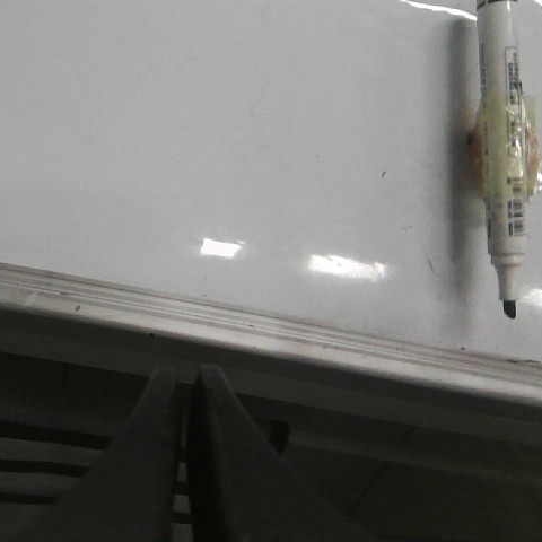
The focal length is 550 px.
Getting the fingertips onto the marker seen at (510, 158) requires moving 13.3 cm to the right, 2.6 cm up and 12.8 cm forward.
